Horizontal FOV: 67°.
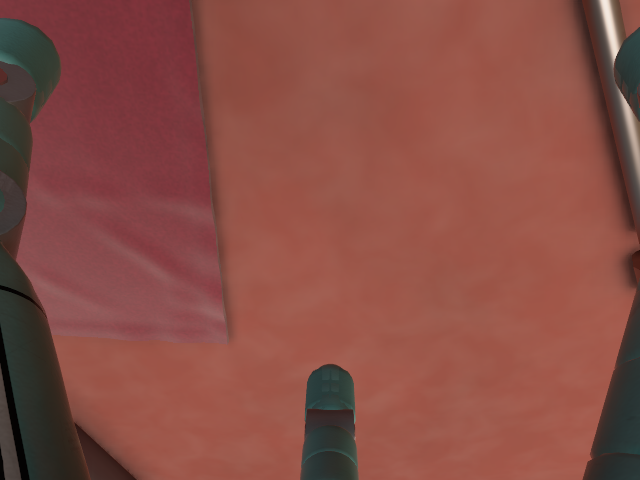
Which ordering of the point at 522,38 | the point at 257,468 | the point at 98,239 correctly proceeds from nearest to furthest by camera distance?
the point at 522,38 < the point at 98,239 < the point at 257,468

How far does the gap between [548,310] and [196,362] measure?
31.0 cm

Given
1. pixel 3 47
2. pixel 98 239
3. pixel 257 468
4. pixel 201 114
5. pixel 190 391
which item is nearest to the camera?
pixel 3 47

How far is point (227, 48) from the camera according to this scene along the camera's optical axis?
0.27 meters

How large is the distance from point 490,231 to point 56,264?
1.064ft

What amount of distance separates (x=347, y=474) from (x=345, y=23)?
218 mm

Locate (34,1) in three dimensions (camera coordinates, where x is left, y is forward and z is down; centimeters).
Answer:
(14.9, 25.0, -12.4)

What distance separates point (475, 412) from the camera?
1.593 feet

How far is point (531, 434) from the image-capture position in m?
0.51

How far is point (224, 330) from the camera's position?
0.41 metres

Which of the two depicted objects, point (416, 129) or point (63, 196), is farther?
point (63, 196)

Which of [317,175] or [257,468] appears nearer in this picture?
[317,175]

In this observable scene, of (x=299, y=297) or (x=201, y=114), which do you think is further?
(x=299, y=297)

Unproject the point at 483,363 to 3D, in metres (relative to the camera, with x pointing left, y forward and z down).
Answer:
(-0.148, 0.436, 0.112)

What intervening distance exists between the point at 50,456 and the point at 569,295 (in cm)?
39.8

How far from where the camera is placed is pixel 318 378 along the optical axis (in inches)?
7.03

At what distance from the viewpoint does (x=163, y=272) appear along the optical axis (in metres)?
0.37

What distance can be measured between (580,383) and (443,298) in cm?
18.2

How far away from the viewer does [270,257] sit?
14.26 inches

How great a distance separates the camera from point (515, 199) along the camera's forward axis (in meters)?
0.32

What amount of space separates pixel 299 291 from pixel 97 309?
169mm

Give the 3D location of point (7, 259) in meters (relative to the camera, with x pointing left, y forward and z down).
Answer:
(0.042, 0.065, 0.003)

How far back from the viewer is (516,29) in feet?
0.84
